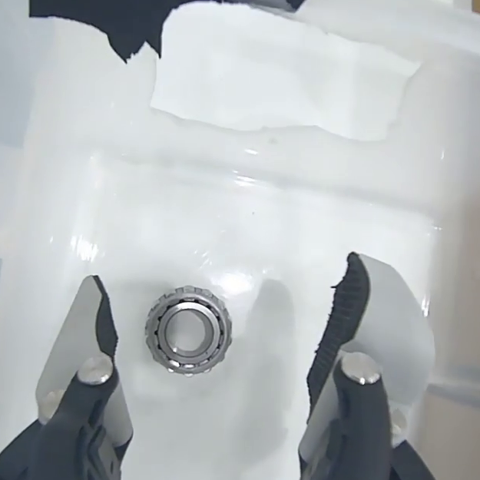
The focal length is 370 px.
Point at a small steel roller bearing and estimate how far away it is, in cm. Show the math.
Location: (190, 339)
Edge pixels: (188, 286), (188, 375)
Span in the image = 375 - 286 = 89 px
Real span ≈ 3.7 cm
Depth = focal length * real span / span in the image = 370 * 3.7 / 89 = 15.4 cm
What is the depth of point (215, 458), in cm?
16.4
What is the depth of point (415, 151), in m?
0.127
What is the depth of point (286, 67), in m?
0.175
